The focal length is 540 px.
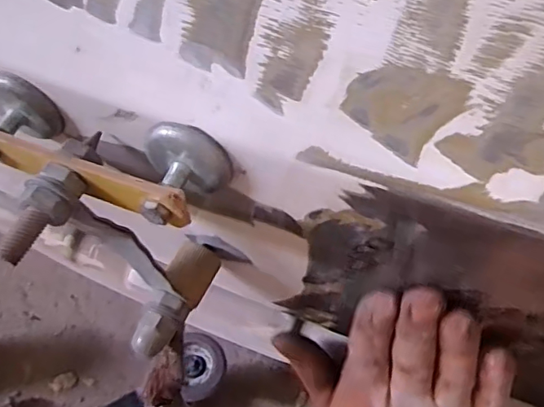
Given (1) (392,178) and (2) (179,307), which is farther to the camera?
(2) (179,307)

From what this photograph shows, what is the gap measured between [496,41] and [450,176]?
0.043 m

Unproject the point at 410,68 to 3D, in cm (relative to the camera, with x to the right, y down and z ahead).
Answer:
(4.1, -4.0, 16.0)

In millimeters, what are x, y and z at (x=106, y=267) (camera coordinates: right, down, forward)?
(-110, 42, 351)

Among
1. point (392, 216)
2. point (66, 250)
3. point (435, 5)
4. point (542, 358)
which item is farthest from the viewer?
point (66, 250)

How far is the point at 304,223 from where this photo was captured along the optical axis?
209 millimetres

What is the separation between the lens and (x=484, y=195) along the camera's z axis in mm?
172

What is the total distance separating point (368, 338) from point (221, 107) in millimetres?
125

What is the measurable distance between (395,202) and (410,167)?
0.55 inches

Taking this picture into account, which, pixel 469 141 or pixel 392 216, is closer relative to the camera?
pixel 469 141

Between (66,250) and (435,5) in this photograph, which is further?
(66,250)

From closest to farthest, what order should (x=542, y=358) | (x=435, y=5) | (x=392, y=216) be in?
1. (x=435, y=5)
2. (x=392, y=216)
3. (x=542, y=358)

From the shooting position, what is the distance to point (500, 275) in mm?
201

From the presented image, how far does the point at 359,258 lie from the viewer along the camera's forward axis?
21.8 centimetres

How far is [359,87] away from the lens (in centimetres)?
16.7

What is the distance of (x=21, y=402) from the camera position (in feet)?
2.482

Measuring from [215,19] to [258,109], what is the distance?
0.106 ft

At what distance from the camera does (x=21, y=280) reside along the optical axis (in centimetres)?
87.7

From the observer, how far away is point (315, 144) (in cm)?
17.9

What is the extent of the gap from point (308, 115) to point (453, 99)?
4.4cm

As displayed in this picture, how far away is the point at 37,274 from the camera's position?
2.880ft

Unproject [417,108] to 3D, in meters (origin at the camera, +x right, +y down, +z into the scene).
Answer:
(0.044, -0.029, 0.165)

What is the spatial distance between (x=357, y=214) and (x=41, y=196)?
11.2 centimetres
